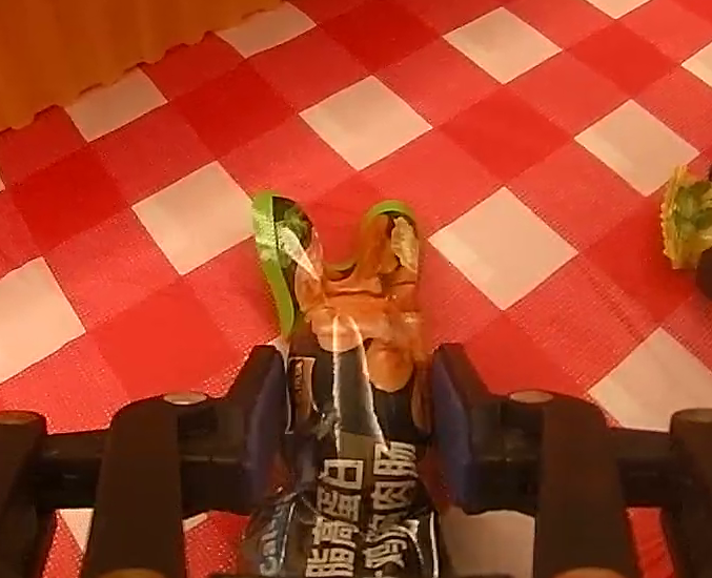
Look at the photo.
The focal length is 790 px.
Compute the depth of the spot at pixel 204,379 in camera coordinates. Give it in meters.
Roughly 0.181 meters.
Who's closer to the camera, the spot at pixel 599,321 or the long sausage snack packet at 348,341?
The long sausage snack packet at 348,341 sits closer.
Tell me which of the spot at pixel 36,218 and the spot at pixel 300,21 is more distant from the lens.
The spot at pixel 300,21 lies farther out.
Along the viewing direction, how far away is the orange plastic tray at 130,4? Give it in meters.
0.206 meters from the camera.
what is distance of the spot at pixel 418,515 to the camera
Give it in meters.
Roughly 0.135 meters.
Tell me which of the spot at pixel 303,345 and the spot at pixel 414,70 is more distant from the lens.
The spot at pixel 414,70 sits farther back.
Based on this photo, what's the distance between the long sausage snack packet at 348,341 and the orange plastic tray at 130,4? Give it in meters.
Close to 0.123 meters.
